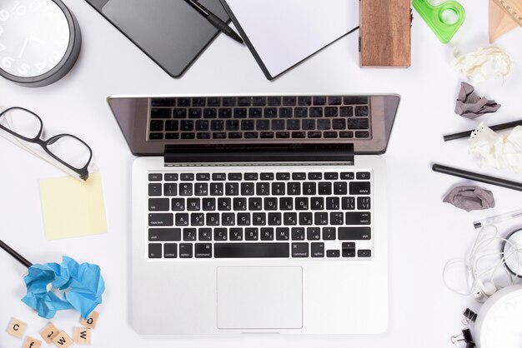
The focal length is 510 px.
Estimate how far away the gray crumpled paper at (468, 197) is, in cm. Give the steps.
Endpoints: (442, 200), (494, 200)
Real span ≈ 8.0 cm
Apparent span = 494 − 442 = 52 px
Depth = focal length × real span ÷ apparent span = 510 × 8.0 ÷ 52 = 78.5 cm
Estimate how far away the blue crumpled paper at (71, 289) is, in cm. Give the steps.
Endpoints: (24, 283), (104, 283)
Real span ≈ 12.4 cm
Apparent span = 104 − 24 = 80 px
Depth = focal length × real span ÷ apparent span = 510 × 12.4 ÷ 80 = 79.0 cm
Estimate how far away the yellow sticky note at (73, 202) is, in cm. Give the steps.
Endpoints: (41, 211), (104, 203)
Real span ≈ 10.2 cm
Apparent span = √((104 − 41)² + (211 − 203)²) = 64 px
Depth = focal length × real span ÷ apparent span = 510 × 10.2 ÷ 64 = 81.3 cm
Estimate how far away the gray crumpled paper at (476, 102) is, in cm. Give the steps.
Endpoints: (460, 83), (498, 108)
Real span ≈ 7.1 cm
Apparent span = √((498 − 460)² + (108 − 83)²) = 45 px
Depth = focal length × real span ÷ apparent span = 510 × 7.1 ÷ 45 = 80.5 cm
